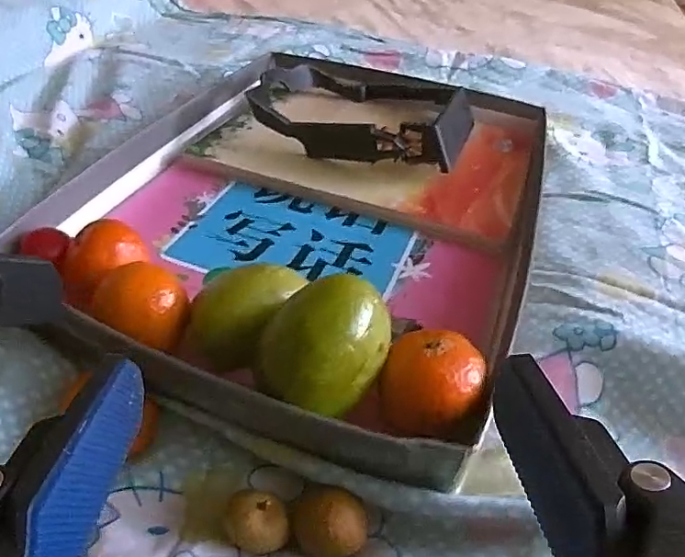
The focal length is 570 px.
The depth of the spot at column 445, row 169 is 31.9 cm.
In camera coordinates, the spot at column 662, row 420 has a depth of 21.9 cm.
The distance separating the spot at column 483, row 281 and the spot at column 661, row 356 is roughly 9.7 cm.
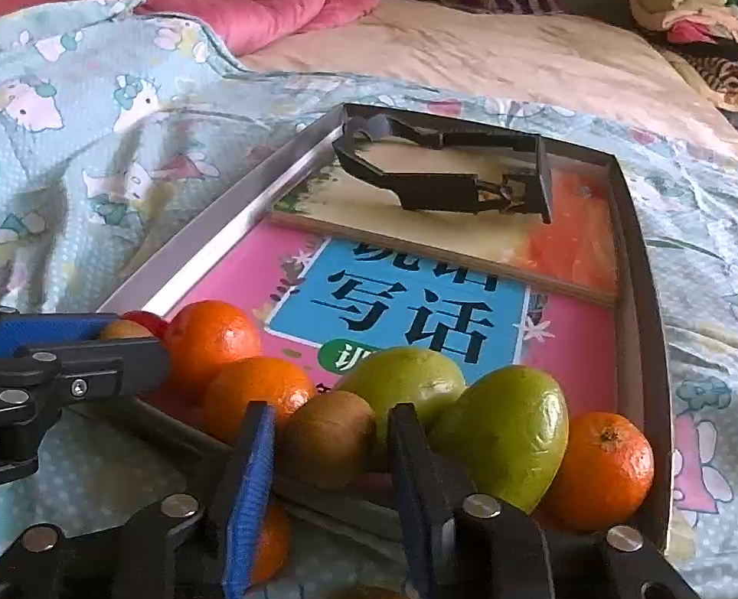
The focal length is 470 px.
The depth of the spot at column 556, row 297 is 23.4 cm.
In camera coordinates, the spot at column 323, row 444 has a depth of 12.0 cm.
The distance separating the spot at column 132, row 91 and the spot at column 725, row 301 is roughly 56.2 cm.
